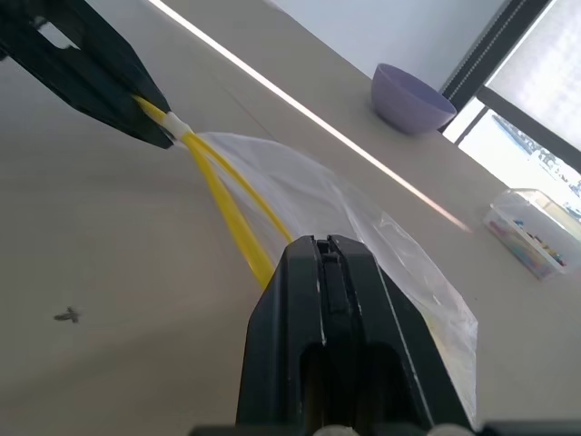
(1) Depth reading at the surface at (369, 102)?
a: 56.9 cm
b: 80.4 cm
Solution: a
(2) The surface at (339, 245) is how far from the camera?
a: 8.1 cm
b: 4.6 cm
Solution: a
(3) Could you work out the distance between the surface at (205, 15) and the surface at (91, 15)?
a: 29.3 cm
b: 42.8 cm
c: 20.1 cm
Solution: b
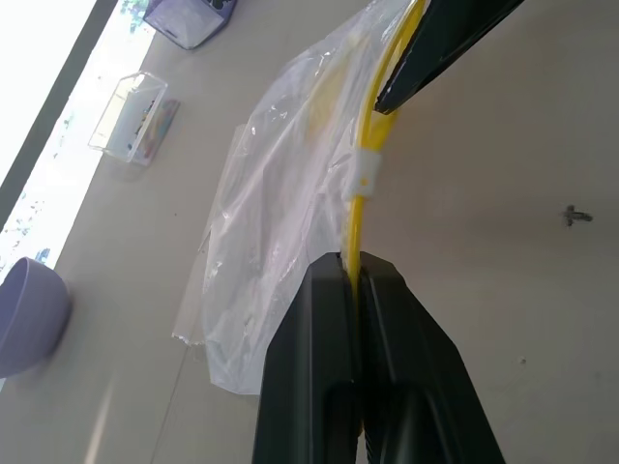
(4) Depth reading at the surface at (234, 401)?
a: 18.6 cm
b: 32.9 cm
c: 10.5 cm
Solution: a
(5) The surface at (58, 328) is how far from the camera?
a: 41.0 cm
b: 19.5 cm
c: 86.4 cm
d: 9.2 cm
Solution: a
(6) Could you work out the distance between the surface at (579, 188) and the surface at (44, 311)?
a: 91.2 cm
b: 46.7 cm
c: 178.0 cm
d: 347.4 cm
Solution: b
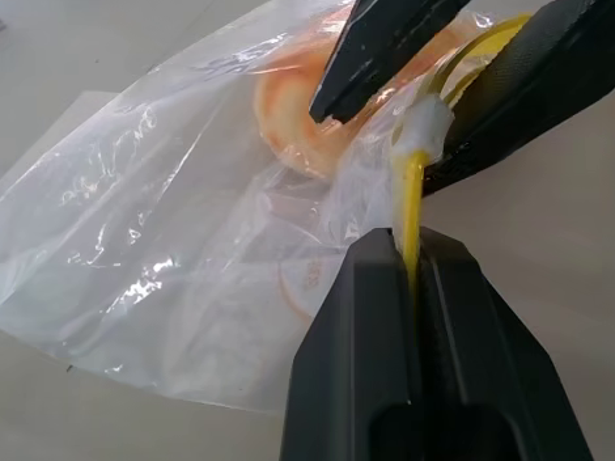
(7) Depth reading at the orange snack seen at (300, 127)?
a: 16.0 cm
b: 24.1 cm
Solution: a
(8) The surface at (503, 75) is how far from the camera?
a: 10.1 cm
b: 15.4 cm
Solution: a
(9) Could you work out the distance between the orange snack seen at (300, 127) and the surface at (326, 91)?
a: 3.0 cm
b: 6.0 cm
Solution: b
